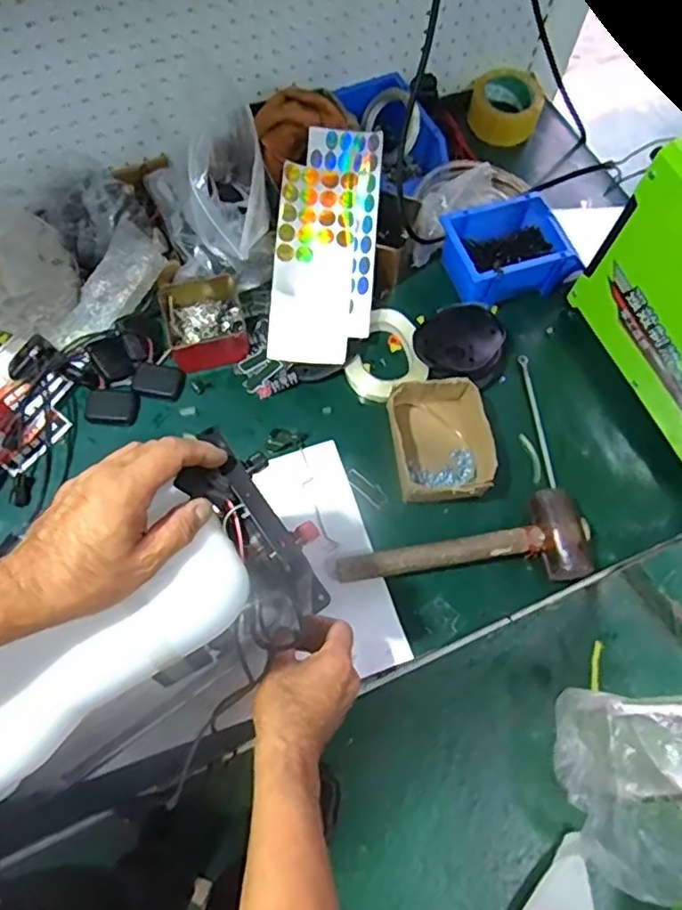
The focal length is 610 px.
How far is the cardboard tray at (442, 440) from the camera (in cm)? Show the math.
Endpoints: (442, 379), (441, 500)
Actual size ~ 14.4 cm
Size in pixels = sqrt((442 - 441)**2 + (500 - 379)**2) = 121 px
Depth = focal length * actual size / size in pixels = 610 * 14.4 / 121 = 72.6 cm
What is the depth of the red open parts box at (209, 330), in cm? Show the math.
Endpoints: (196, 279), (214, 369)
Actual size ~ 11.8 cm
Size in pixels = sqrt((214 - 196)**2 + (369 - 279)**2) = 92 px
Depth = focal length * actual size / size in pixels = 610 * 11.8 / 92 = 78.2 cm
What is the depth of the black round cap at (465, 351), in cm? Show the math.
Endpoints: (413, 345), (506, 345)
Actual size ~ 11.8 cm
Size in pixels = 506 - 413 = 93 px
Depth = focal length * actual size / size in pixels = 610 * 11.8 / 93 = 77.4 cm
